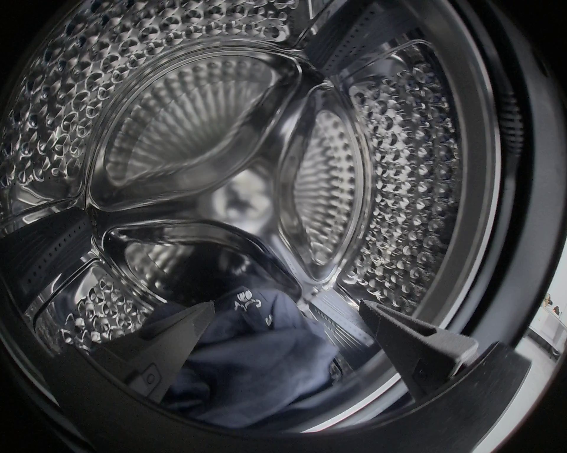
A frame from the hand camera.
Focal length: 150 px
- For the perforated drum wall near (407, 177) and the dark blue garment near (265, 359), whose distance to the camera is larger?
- the perforated drum wall
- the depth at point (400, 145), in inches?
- approximately 7.7 inches
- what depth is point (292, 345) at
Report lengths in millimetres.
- approximately 135 millimetres
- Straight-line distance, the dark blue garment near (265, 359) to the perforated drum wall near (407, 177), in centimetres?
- approximately 32.3 centimetres
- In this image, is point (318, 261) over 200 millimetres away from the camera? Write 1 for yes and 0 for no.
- 1
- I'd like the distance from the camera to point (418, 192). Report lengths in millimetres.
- approximately 197 millimetres
